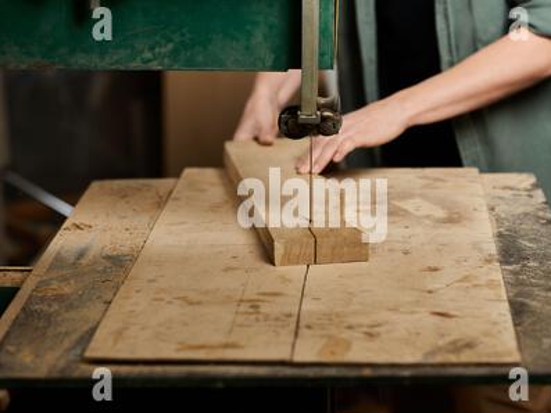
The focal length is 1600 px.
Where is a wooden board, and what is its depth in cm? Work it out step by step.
Location: (315, 302)
Edges: (115, 298), (498, 277)
Apparent size = sqrt((498 - 115)^2 + (298 - 277)^2) = 384 px
True size ≈ 45.0 cm
Depth = focal length * true size / apparent size = 1600 * 45.0 / 384 = 187.5 cm
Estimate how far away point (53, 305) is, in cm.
187.2
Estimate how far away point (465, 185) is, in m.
2.267
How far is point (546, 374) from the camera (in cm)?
172.7
